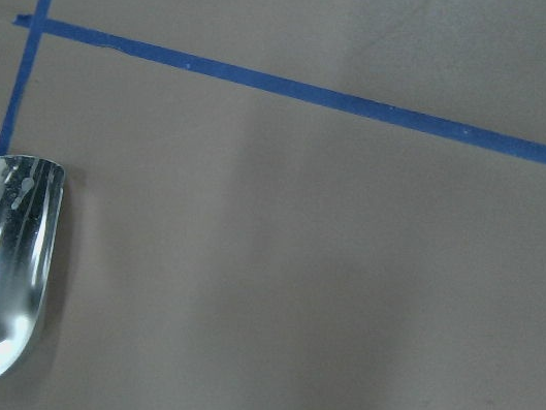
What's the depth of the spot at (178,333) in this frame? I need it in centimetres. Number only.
30.1
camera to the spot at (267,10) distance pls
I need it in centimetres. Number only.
29.6
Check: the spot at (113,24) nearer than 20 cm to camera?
No.
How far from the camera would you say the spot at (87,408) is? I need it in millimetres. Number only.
309
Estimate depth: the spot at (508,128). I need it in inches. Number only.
10.7
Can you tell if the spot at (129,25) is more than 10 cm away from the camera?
Yes.
